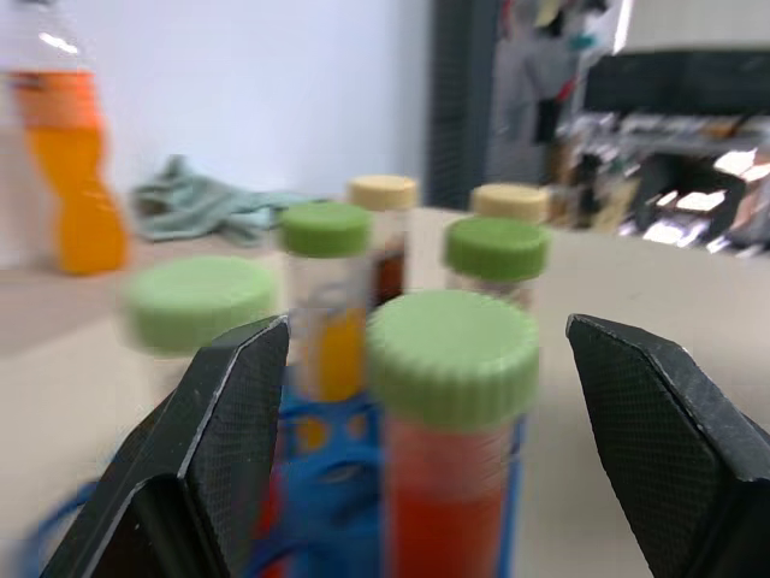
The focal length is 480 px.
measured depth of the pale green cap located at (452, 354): 3.4 inches.
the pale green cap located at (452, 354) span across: 1.2 inches.
